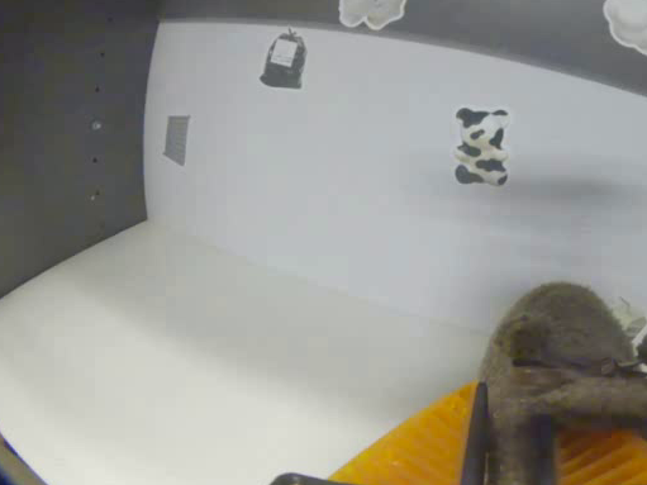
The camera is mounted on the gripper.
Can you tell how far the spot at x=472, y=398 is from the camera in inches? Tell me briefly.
Maybe 4.7 inches.
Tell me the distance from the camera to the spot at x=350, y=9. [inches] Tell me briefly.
Looks like 8.5 inches.
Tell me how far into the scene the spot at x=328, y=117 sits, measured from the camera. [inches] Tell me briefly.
Approximately 9.9 inches.
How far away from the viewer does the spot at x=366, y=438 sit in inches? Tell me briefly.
The camera is 7.6 inches from the spot at x=366, y=438.
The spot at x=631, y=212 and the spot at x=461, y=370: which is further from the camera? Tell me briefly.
The spot at x=461, y=370 is deeper.
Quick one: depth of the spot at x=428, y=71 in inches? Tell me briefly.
Maybe 8.2 inches.
